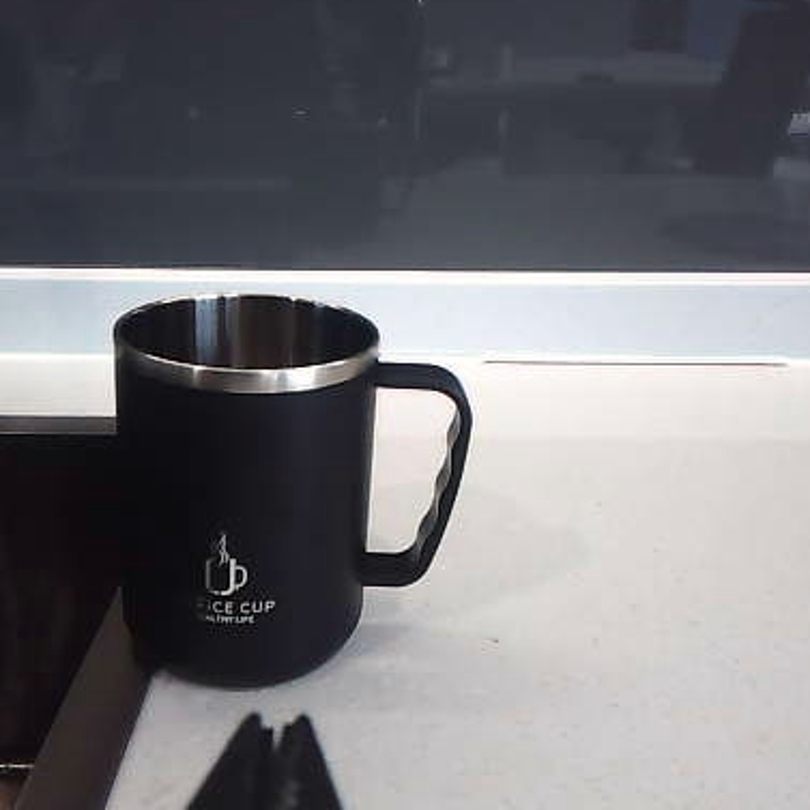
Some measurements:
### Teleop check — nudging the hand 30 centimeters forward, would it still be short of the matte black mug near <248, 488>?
no

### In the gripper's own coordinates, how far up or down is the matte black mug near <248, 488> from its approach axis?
9.3 centimeters down

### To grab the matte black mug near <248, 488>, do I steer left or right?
left

